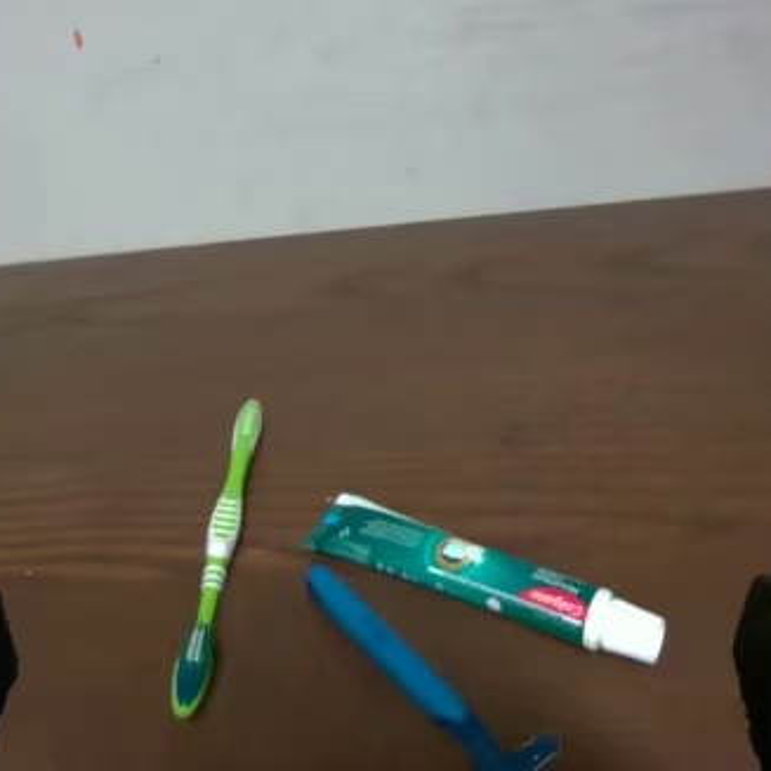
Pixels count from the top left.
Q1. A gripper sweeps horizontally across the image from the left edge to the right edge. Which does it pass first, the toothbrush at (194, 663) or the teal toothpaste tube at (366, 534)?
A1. the toothbrush

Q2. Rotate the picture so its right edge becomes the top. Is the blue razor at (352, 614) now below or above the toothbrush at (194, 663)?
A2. above

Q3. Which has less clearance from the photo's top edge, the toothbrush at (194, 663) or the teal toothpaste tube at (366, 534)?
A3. the teal toothpaste tube

